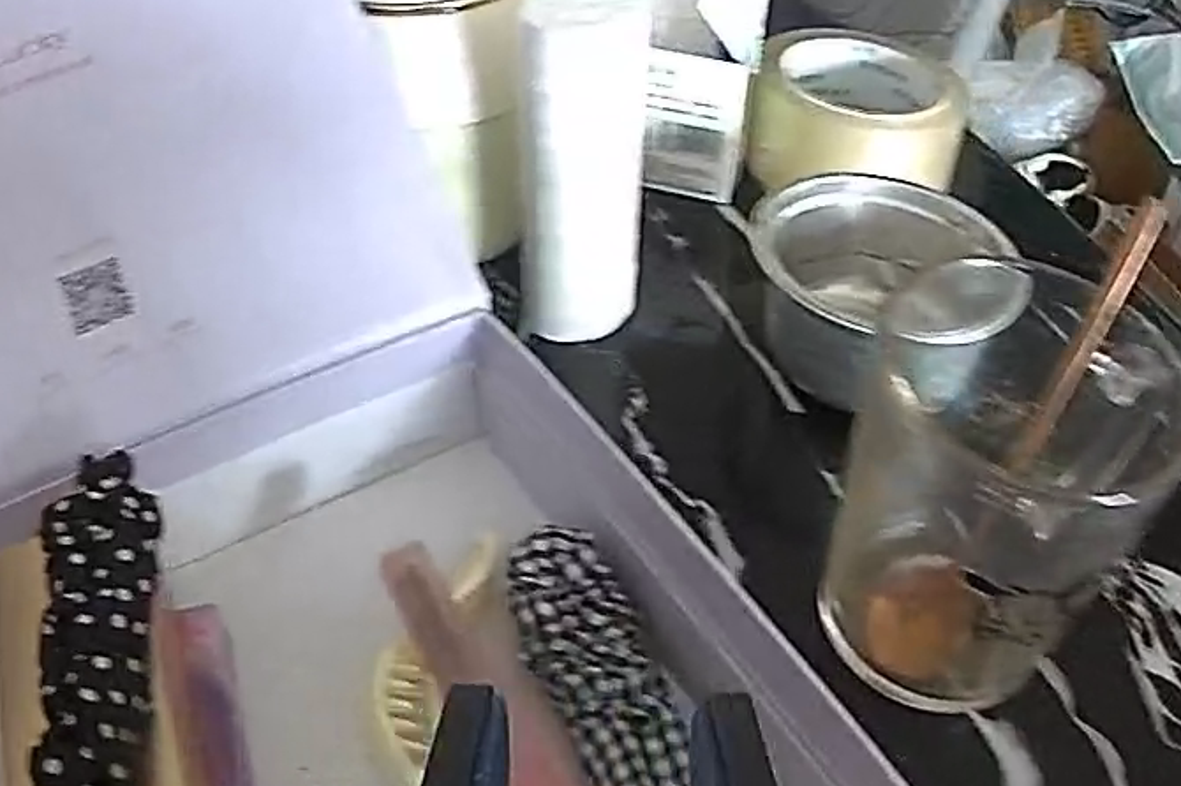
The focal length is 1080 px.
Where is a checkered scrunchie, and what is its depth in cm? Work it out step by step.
Position in the image: (594, 677)
Edges: (558, 720), (665, 665)
Apparent size = sqrt((665 - 558)^2 + (720 - 665)^2) = 120 px
True size: about 3.2 cm
Depth = focal length * true size / apparent size = 1080 * 3.2 / 120 = 28.8 cm
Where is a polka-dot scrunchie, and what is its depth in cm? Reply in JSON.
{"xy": [92, 642], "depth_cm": 21.8}
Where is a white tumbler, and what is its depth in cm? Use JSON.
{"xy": [586, 157], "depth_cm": 35.7}
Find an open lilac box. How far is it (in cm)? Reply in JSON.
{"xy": [771, 659], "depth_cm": 25.8}
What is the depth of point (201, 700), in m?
0.278
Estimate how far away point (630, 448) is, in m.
0.374
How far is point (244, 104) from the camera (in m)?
0.316
